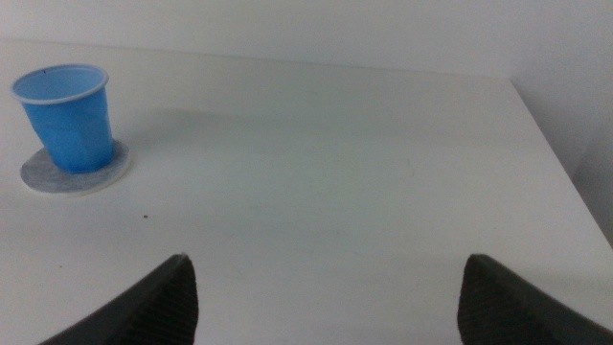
Query: distance camera the mat @ (73, 182)
Result: ~369 millimeters
Query: Measure how far the cup @ (67, 117) and the point at (358, 63) are from each other.
Result: ~393 millimeters
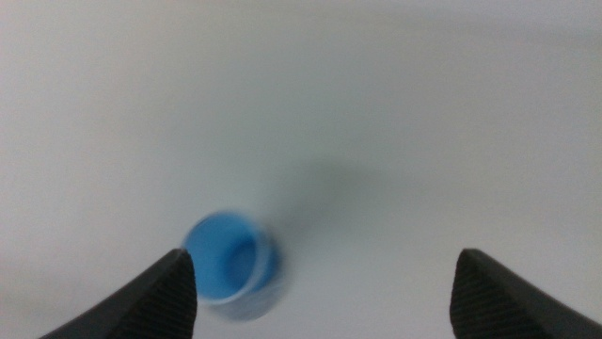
Query: distance camera the cup @ (229, 264)
Result: ~385 millimeters
Query: Measure how far the cup @ (229, 264) and the point at (476, 204) are from each other.
Result: ~228 millimeters
